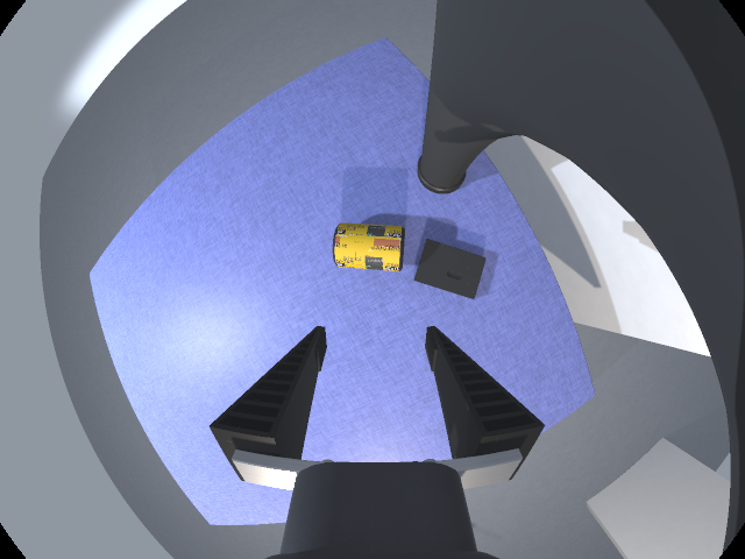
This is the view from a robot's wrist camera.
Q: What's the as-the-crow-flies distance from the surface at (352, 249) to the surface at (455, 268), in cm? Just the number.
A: 17.5
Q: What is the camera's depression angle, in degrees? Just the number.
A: 83
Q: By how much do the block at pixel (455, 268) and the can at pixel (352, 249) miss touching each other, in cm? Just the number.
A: 2.4
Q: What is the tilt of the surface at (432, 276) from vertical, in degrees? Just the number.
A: 90
